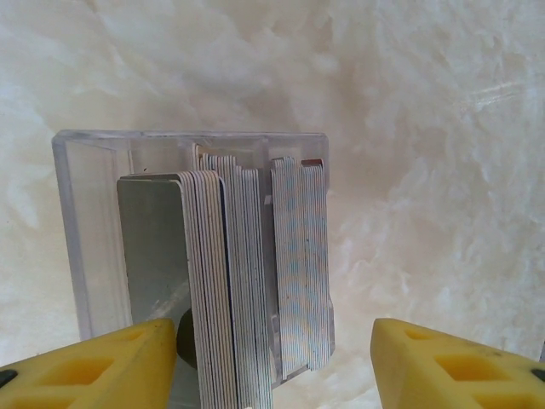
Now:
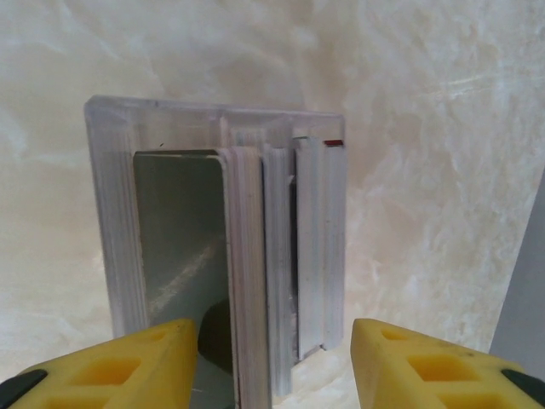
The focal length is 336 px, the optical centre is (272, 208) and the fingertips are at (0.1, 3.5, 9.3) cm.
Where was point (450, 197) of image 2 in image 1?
[482, 207]
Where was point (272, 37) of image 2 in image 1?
[292, 64]
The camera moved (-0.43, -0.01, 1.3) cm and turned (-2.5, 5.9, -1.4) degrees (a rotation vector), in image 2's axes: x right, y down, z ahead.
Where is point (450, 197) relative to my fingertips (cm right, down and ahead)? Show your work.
Match in image 1: (482, 207)
Lens distortion: small
Corrected for the turn = (482, 207) rotated by (2.5, -5.9, 1.4) degrees = (437, 197)
Parallax in x = 437 - 450 = -13 px
Pixels from centre = 437 - 272 = 165 px
Depth = (focal length * move right - pixels from centre * move ahead) / parallax = (336 * (-0.43) - 165 * 1.3) / (-13) = (-144.48 - 214.5) / (-13) = -358.98 / (-13) = 27.6 cm
Right of the camera = (x - centre x) * depth / focal length = (450 - 272) * 27.6 / 336 = 14.6 cm
Down from the camera = (y - centre y) * depth / focal length = (197 - 208) * 27.6 / 336 = -0.9 cm
From the fingertips = (right, down, depth) - fingertips = (14.6, -0.9, 27.6) - (0.1, 3.5, 9.3) = (14.5, -4.4, 18.3) cm
Between the fingers? no
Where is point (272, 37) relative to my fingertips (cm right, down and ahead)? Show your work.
Match in image 1: (292, 64)
Lens distortion: small, but the shift is too small to rely on once the turn is undone
Estimated depth ≈ 17.0 cm
Right of the camera = (x - centre x) * depth / focal length = (272 - 272) * 17.0 / 336 = 0.0 cm
Down from the camera = (y - centre y) * depth / focal length = (37 - 208) * 17.0 / 336 = -8.7 cm
From the fingertips = (right, down, depth) - fingertips = (0.0, -8.7, 17.0) - (0.1, 3.5, 9.3) = (-0.1, -12.2, 7.7) cm
Between the fingers? no
